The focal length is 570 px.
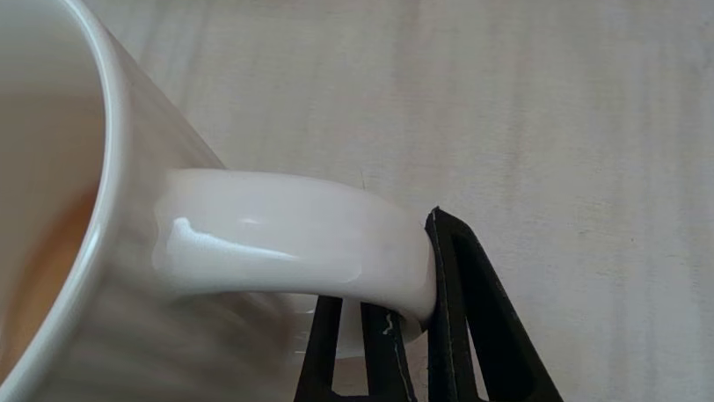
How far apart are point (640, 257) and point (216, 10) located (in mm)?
148

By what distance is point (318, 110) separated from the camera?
17.2 centimetres

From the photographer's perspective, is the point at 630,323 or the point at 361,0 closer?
the point at 630,323

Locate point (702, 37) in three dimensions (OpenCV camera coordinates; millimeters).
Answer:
(98, -47, 163)

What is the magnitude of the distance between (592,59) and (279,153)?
3.75 inches

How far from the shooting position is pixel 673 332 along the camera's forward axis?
135 mm

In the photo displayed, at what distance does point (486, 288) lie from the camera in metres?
0.099

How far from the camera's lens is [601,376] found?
0.439ft

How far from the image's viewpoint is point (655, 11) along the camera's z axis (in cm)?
16.8

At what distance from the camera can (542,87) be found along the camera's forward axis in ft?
0.541

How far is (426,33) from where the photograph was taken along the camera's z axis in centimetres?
17.6

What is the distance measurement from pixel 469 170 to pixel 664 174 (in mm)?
51

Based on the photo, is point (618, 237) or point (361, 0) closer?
point (618, 237)

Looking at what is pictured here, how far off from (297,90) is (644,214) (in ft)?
0.343

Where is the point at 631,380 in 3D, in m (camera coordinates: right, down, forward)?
(0.066, 0.043, 0.132)

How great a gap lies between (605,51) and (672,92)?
0.022 metres

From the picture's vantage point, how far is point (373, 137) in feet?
0.547

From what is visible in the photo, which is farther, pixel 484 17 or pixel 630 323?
pixel 484 17

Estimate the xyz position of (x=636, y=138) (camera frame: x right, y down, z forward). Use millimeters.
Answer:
(76, -17, 155)

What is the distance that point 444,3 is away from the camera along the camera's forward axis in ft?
0.586

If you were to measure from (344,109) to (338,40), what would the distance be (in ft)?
0.080
